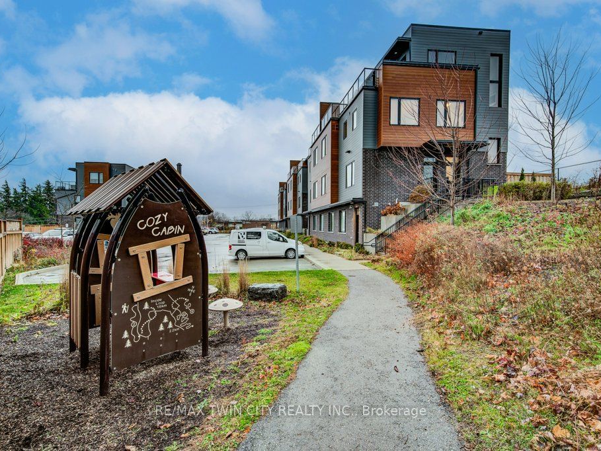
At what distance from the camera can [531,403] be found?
3459mm

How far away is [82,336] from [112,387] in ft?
2.82

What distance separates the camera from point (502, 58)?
22911mm

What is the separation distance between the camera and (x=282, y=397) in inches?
155

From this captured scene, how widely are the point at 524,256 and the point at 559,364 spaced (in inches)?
169

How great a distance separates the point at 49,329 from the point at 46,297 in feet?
8.22

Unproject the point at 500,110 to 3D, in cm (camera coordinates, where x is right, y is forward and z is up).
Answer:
(1257, 2190, 723)

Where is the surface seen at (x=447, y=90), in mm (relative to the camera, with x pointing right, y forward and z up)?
(6394, 15020, 5872)

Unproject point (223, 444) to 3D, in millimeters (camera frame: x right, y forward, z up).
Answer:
(-711, 3127, -2021)

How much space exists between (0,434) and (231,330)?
3444 mm

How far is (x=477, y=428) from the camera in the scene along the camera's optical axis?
3.35m

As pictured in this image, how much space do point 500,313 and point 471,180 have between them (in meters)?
15.5

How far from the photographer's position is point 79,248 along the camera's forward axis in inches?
205

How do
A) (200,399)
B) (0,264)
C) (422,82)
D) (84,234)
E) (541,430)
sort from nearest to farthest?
1. (541,430)
2. (200,399)
3. (84,234)
4. (0,264)
5. (422,82)

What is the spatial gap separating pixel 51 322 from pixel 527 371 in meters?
8.05

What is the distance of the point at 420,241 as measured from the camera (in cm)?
1048

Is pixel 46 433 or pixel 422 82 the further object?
pixel 422 82

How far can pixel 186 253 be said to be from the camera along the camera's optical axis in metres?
4.73

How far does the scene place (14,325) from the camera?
639 cm

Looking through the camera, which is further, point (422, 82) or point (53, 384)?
point (422, 82)

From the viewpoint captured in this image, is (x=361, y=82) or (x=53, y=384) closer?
(x=53, y=384)

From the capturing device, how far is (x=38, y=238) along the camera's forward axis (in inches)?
844

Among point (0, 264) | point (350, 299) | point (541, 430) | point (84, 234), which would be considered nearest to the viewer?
point (541, 430)
